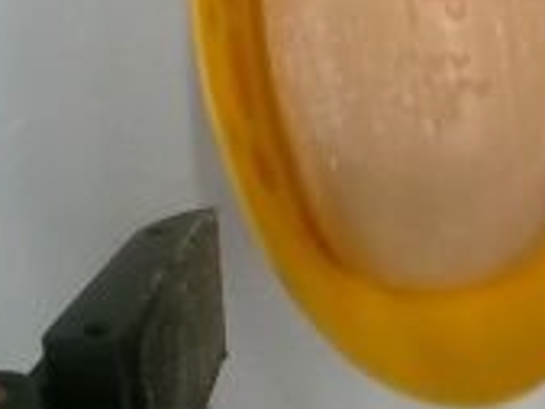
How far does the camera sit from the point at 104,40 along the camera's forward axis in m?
0.17

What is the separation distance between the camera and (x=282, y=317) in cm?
17.5

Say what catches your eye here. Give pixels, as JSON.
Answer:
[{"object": "pale soap bar", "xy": [424, 62]}, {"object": "orange dish", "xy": [430, 111]}]

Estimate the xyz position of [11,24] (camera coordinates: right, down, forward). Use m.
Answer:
(-0.060, -0.042, 0.175)

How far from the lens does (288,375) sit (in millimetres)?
177

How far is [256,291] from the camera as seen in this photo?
175mm

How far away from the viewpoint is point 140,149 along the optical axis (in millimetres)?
175

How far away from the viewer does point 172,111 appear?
173 mm

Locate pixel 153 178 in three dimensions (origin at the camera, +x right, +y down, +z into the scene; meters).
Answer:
(-0.028, -0.006, 0.176)

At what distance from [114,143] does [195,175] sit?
0.02m

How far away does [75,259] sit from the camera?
0.593ft

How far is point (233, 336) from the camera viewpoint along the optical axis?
0.18 m
